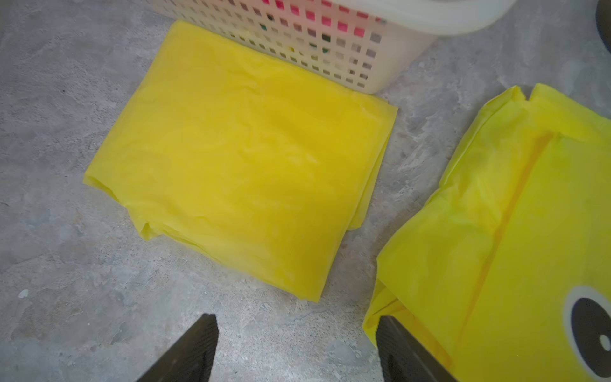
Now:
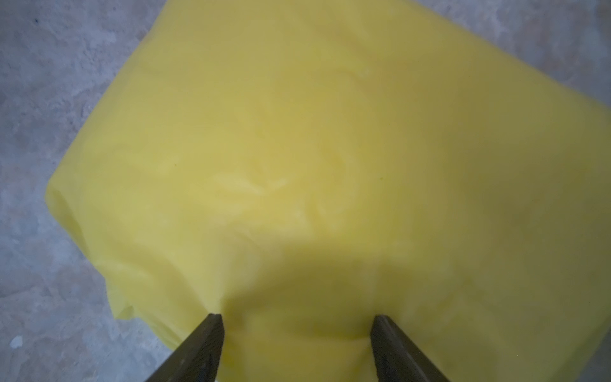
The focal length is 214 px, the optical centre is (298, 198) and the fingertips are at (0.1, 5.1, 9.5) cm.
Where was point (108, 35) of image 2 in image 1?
[111, 103]
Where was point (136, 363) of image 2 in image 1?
[110, 300]
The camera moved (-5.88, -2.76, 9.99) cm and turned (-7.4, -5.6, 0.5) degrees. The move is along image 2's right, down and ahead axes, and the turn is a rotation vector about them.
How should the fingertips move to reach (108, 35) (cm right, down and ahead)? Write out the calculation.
In image 1: (111, 103)
Lens distortion: small
Corrected for the turn = (111, 103) rotated by (7.4, 5.6, -0.5) degrees = (134, 78)
Disparity in y = 78 - 35 = 43 px
Pixels from centre = 78 - 198 = -120 px
Depth = (focal length * move down - pixels from centre * move ahead) / disparity = (214 * (-2.76) - (-120) * 9.99) / 43 = (-590.64 - (-1198.8)) / 43 = 608.16 / 43 = 14.1 cm
Right of the camera ~ -12.5 cm
Down from the camera ~ -10.0 cm
Offset = (right, down, depth) - fingertips = (-12.5, -10.0, 14.1) - (0.1, 5.1, 9.5) = (-12.6, -15.1, 4.6) cm
Between the fingers? no
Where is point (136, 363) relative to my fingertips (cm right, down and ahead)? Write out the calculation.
In image 1: (110, 300)
Lens distortion: small
Corrected for the turn = (110, 300) rotated by (7.4, 5.6, -0.5) degrees = (153, 263)
Disparity in y = 263 - 363 = -100 px
Pixels from centre = 263 - 198 = 65 px
Depth = (focal length * move down - pixels from centre * move ahead) / disparity = (214 * (-2.76) - 65 * 9.99) / (-100) = (-590.64 - 649.35) / (-100) = -1239.99 / (-100) = 12.4 cm
Right of the camera ~ -9.4 cm
Down from the camera ~ 8.9 cm
Offset = (right, down, depth) - fingertips = (-9.4, 8.9, 12.4) - (0.1, 5.1, 9.5) = (-9.5, 3.8, 2.9) cm
Between the fingers? no
